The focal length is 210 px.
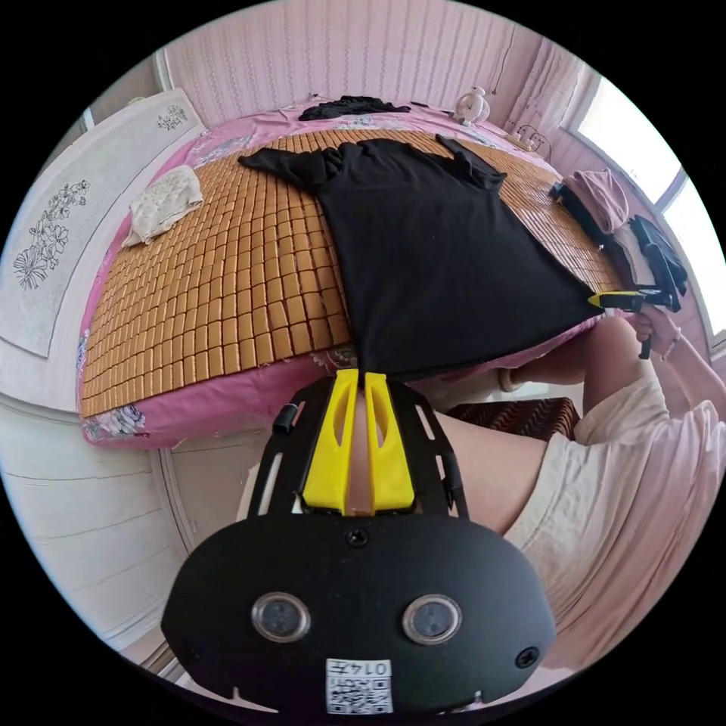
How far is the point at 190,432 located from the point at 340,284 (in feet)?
1.425

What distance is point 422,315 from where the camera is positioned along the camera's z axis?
1.132ft

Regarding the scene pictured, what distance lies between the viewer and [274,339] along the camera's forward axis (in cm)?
31.6

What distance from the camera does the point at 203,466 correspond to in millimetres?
878

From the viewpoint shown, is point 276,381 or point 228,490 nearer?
point 276,381

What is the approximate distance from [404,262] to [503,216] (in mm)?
408

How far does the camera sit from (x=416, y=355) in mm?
339

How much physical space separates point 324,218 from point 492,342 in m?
0.429

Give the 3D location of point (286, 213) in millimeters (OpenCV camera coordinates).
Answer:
(-181, -355, 387)

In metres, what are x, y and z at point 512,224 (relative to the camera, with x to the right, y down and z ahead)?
(0.413, -0.409, 0.431)

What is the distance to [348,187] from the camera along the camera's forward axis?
1.322 feet

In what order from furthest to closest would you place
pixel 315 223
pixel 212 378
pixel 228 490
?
pixel 228 490 → pixel 315 223 → pixel 212 378

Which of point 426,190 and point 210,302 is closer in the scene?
point 210,302

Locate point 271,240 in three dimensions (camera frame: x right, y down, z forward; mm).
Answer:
(-193, -265, 366)

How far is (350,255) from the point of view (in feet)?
1.161

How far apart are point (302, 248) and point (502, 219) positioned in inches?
21.27

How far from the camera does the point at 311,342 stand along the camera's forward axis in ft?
1.045

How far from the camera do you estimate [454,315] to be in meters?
0.351

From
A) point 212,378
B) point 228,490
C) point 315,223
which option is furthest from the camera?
point 228,490

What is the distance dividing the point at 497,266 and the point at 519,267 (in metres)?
0.075

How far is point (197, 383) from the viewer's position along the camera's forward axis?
0.982 ft

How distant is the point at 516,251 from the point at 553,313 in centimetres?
17.5

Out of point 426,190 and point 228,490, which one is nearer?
point 426,190
